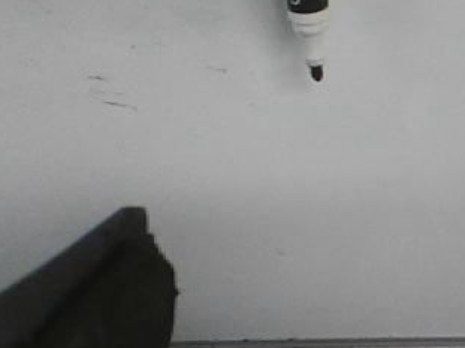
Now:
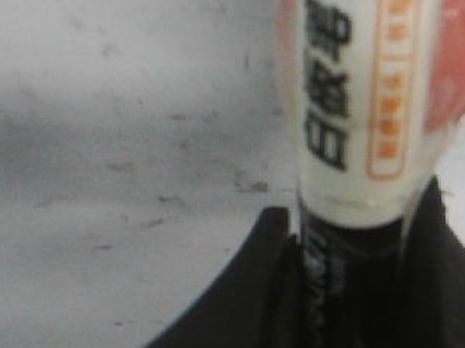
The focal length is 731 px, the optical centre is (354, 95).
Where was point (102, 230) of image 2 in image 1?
out of view
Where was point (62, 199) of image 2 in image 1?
out of view
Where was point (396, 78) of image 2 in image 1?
moved
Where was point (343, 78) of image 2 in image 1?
moved
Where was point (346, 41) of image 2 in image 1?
moved
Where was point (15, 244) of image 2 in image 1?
out of view
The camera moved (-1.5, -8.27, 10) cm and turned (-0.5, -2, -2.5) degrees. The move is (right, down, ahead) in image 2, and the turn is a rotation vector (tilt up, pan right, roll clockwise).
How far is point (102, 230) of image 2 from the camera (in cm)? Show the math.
Same point in image 1: out of view, so can't triangulate
Depth ≈ 17.0 cm
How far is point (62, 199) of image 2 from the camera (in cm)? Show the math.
Same point in image 1: out of view, so can't triangulate
Depth ≈ 16.5 cm
